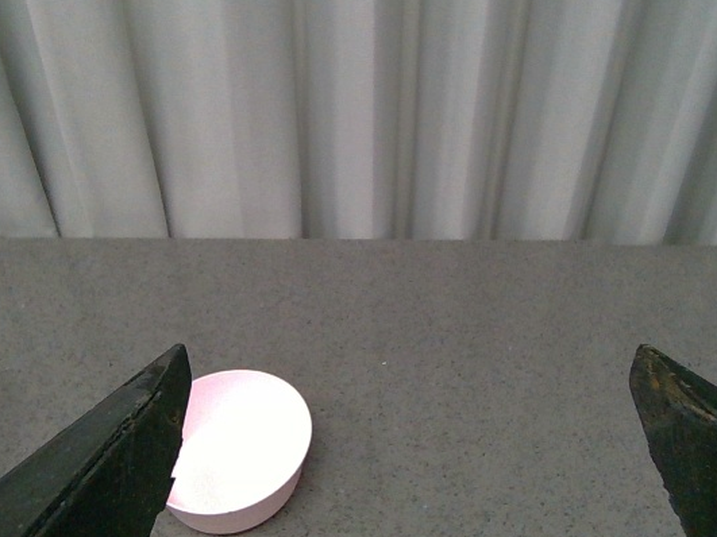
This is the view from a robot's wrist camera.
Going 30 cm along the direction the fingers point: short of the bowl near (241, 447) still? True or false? False.
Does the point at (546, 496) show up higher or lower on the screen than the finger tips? The point at (546, 496) is lower in the picture.
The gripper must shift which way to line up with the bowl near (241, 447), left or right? The bowl near (241, 447)? left.
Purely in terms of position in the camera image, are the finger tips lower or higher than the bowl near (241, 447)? The finger tips are higher in the camera image.
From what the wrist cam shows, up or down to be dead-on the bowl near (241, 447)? Camera frame says down.
